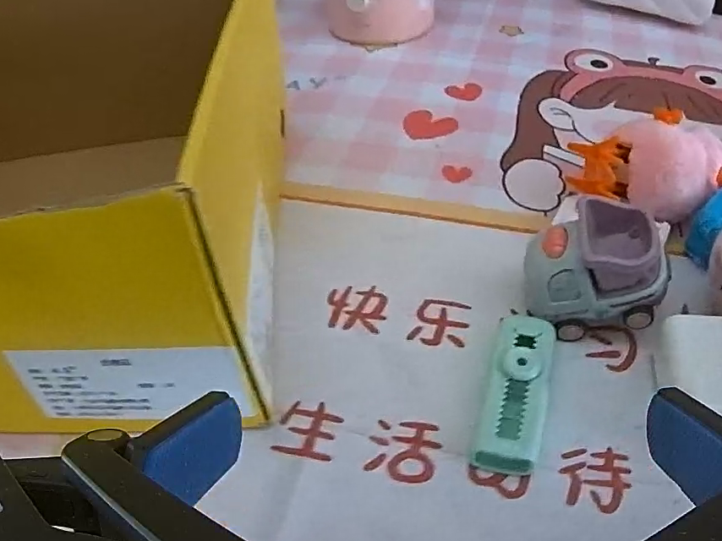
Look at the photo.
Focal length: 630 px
### if the fingers only open to 40 mm, is the mint-green stapler-like toy too wide for them?
Options: Yes | No
No

### Where is the round pink plush relative to the mint-green stapler-like toy in the image, left or right?
Options: right | left
right

### Which horizontal direction must the grey-and-purple toy truck itself travel to be centred in the picture?
Options: right | left
left

